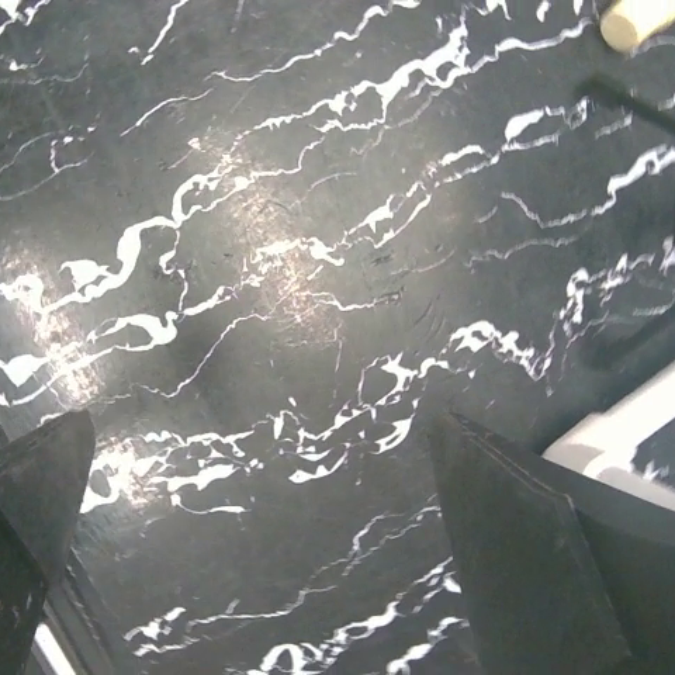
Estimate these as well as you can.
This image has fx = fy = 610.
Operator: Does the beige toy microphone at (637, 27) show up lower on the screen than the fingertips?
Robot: No.
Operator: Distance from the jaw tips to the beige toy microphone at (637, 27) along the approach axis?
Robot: 26.2cm in the pointing direction.
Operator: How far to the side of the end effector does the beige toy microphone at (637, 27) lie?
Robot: Approximately 20.9cm to the right.
